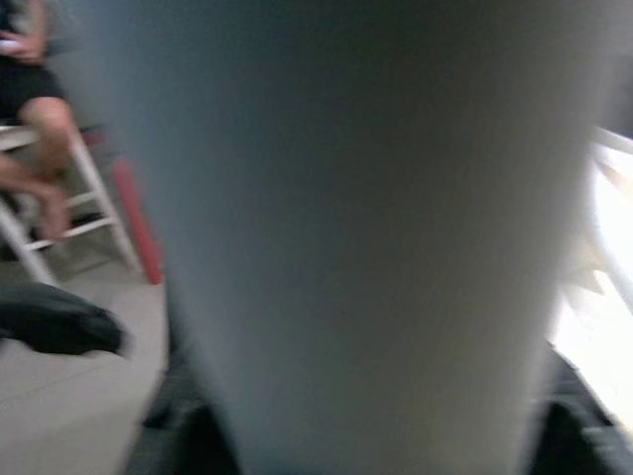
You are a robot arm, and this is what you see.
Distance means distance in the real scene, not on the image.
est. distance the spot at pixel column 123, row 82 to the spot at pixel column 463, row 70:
3.7 centimeters
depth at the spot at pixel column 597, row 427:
6.1 centimeters
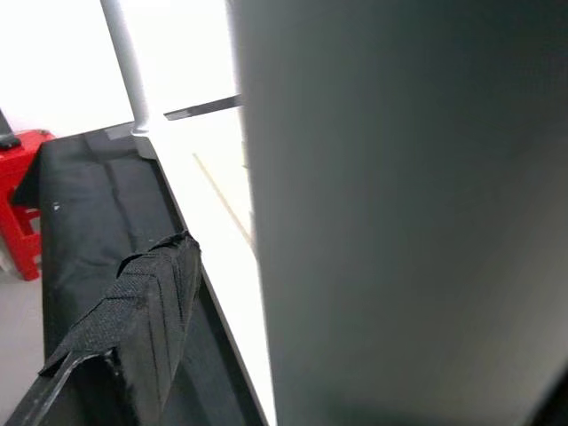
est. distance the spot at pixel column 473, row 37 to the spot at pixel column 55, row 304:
34.1 centimeters
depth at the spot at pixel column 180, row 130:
54.3 centimeters
